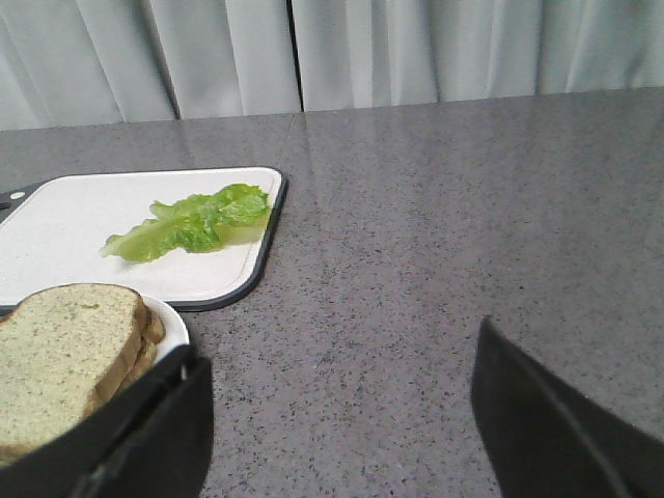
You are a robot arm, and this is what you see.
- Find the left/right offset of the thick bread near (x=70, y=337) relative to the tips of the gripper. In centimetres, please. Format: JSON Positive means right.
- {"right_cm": -17.2}
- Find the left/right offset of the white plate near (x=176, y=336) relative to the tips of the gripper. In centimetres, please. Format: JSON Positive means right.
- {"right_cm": -11.7}
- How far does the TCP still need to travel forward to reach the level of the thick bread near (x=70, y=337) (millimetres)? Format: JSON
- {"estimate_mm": 191}
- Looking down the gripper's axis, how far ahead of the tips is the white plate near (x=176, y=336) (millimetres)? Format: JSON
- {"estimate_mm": 231}
